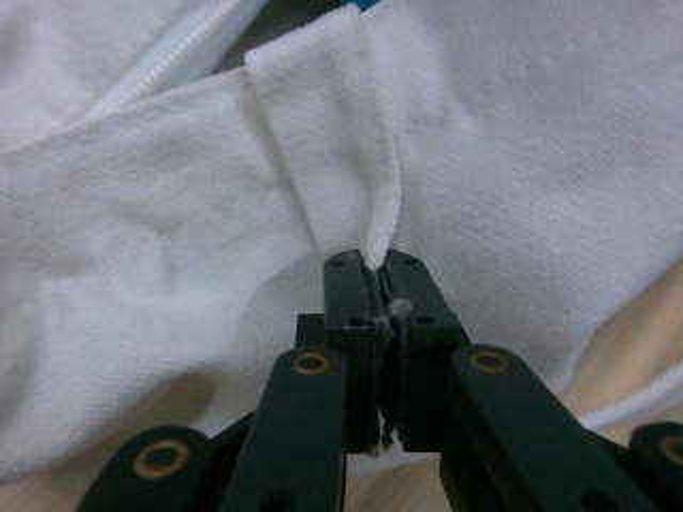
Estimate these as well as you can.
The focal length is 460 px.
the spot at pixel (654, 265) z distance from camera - 124 millimeters.
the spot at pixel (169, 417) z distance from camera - 112 millimeters.
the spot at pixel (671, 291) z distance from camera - 167 millimeters.
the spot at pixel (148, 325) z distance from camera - 110 millimeters.
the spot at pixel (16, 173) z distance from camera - 102 millimeters.
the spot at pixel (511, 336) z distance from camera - 122 millimeters.
